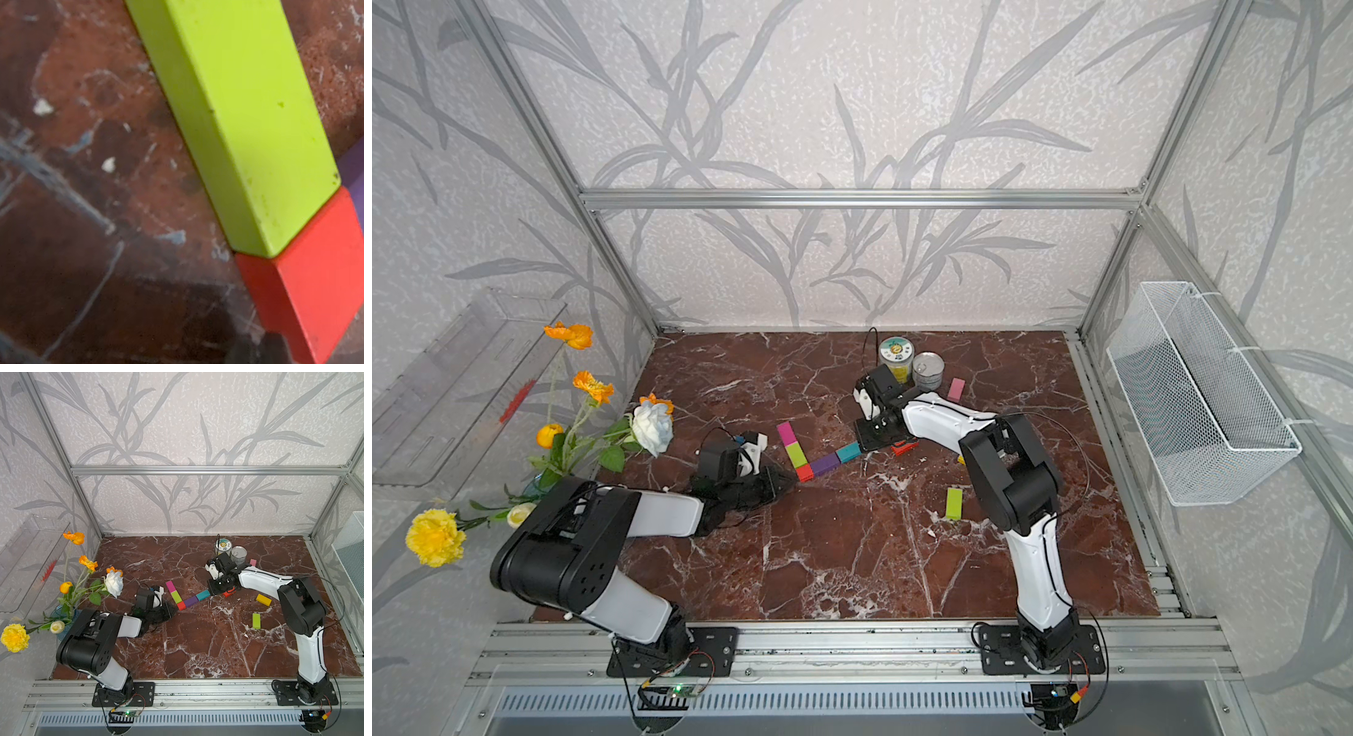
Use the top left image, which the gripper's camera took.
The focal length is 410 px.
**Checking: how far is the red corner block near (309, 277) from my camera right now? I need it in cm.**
9.5 centimeters from the camera.

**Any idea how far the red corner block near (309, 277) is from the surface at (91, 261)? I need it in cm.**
Just about 4.8 centimeters.

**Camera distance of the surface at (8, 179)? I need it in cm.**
It's 7.6 centimeters away.

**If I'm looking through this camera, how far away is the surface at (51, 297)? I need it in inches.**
Its depth is about 3.2 inches.

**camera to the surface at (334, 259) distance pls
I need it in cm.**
Looks like 10.0 centimeters.

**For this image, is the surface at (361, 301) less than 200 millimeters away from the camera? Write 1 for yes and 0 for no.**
1

